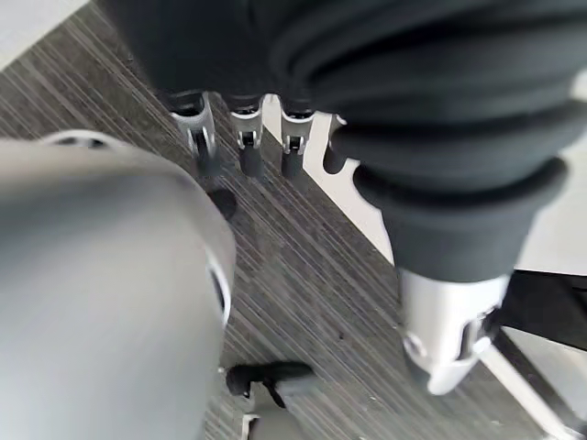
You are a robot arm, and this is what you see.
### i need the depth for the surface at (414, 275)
Around 6.7 centimeters.

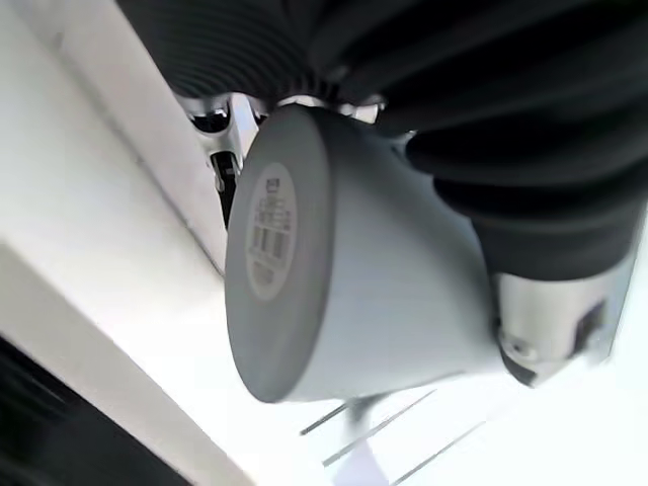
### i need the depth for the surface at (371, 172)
Around 7.6 centimeters.

